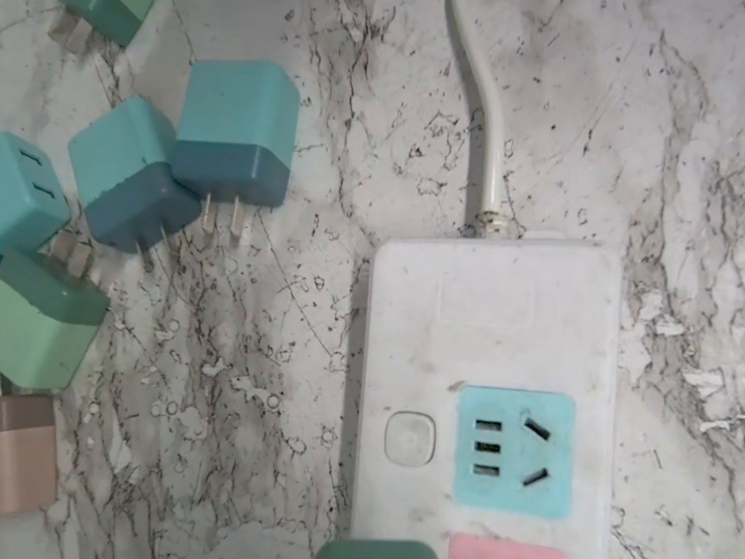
**Question:** Would a gripper entering from the right border of the photo reach the long white power strip sooner than one entering from the left border? Answer in JSON.
**Answer:** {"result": "yes"}

**Question:** Would the long white power strip have a smaller row number than the blue socket in an image array where row 0 is the top? Answer in JSON.
**Answer:** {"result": "yes"}

